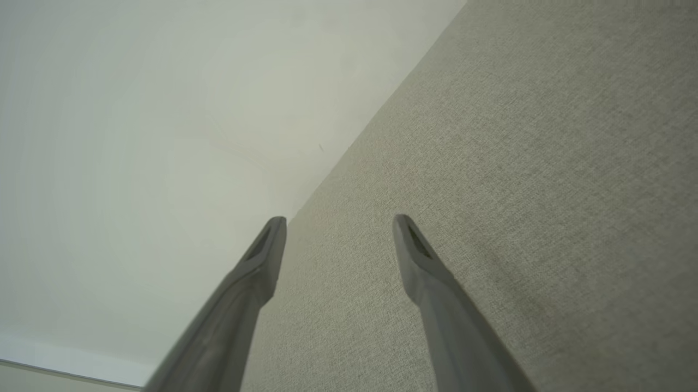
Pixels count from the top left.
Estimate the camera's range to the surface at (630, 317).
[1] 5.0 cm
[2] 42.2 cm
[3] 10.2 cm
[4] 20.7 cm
[3]
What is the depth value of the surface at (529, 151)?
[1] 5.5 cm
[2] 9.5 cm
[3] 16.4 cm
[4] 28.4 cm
[3]
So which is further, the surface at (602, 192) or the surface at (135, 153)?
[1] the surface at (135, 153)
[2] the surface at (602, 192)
[1]
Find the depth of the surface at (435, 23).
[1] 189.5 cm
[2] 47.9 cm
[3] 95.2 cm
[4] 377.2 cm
[2]
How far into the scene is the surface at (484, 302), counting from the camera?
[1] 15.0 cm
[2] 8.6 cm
[1]
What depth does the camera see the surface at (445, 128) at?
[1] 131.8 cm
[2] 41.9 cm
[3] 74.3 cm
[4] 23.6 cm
[4]
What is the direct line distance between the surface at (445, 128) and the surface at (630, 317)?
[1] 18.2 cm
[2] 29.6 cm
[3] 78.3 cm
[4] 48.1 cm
[1]
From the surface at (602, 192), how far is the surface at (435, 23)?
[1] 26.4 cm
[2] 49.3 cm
[2]
